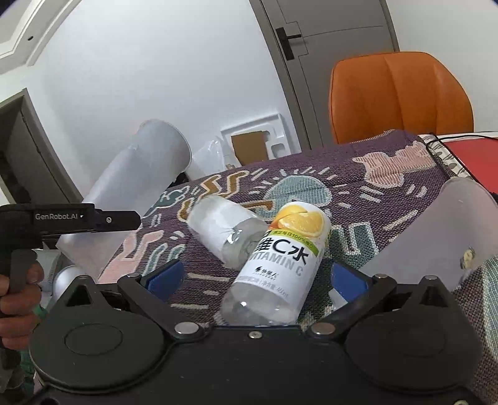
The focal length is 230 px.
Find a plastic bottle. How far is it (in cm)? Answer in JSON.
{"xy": [268, 291], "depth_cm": 16.0}
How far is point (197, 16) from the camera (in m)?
1.156
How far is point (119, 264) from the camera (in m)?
0.360
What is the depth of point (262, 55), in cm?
130.0
